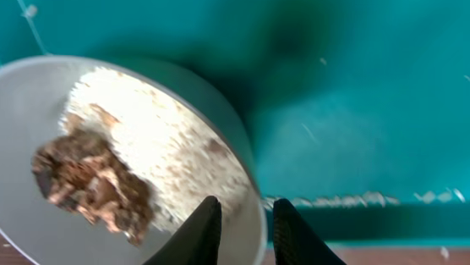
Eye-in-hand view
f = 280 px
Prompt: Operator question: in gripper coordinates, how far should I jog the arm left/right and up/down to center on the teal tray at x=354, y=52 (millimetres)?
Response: right 45 millimetres, up 45 millimetres

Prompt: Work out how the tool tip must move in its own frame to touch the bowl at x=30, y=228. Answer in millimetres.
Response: left 94 millimetres, down 25 millimetres, forward 13 millimetres

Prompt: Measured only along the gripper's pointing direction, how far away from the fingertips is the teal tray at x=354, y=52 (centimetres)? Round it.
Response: 4 centimetres

